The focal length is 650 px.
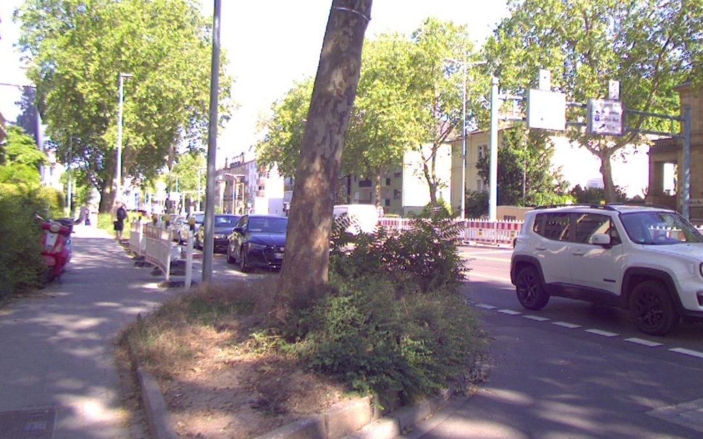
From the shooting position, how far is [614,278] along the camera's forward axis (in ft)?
29.5

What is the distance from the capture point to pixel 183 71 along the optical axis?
154 ft

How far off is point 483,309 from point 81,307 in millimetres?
6102

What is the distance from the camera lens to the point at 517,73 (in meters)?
36.7

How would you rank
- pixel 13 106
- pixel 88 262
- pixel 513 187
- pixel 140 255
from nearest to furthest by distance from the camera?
1. pixel 88 262
2. pixel 140 255
3. pixel 513 187
4. pixel 13 106

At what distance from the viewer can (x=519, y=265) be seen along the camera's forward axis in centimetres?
1120

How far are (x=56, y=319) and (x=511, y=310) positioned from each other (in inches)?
261

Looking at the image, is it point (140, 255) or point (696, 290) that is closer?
point (696, 290)

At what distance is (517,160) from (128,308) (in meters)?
46.7

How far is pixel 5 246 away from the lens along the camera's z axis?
9111 millimetres

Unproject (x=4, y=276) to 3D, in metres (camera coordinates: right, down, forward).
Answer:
(-5.20, 0.82, 9.90)

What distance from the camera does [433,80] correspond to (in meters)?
53.0

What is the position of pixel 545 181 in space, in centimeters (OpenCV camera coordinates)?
(1607, -301, 5267)

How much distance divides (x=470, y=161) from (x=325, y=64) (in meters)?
62.9

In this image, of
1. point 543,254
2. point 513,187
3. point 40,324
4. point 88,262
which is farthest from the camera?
point 513,187

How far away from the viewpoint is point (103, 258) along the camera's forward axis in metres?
18.2

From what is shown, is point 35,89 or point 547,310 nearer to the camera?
point 547,310

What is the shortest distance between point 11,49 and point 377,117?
96.2 ft

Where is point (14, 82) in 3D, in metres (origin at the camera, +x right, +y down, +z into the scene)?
(-30.21, -11.83, 58.90)

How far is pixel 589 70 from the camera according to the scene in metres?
36.2

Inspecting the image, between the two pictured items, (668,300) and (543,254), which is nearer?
(668,300)

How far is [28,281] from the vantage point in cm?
1095

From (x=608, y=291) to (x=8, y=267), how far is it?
8.96m
